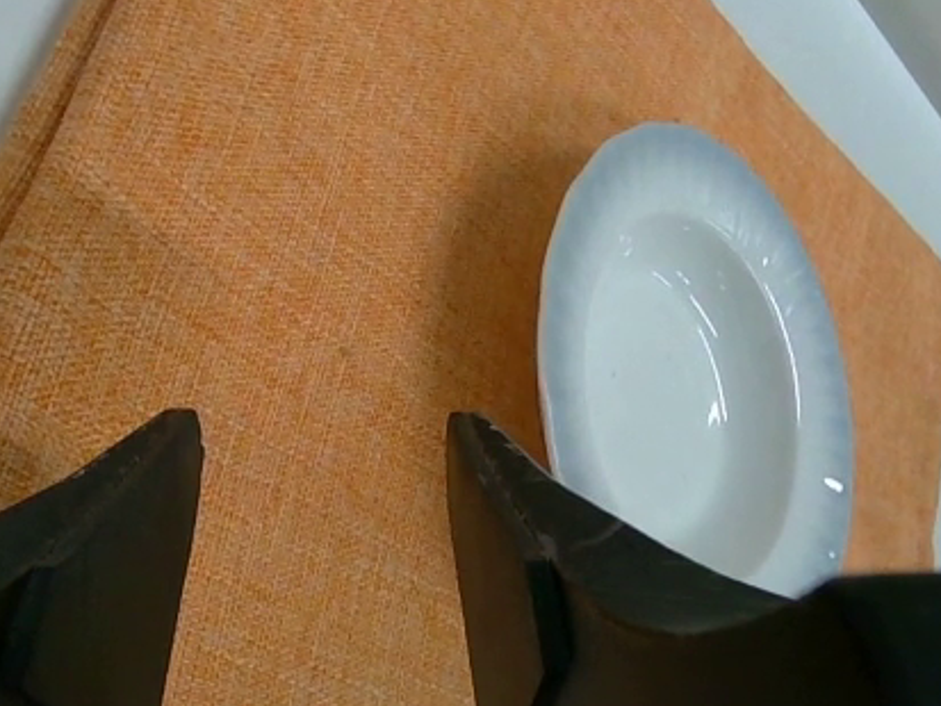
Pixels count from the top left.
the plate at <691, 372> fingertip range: 0.217 m
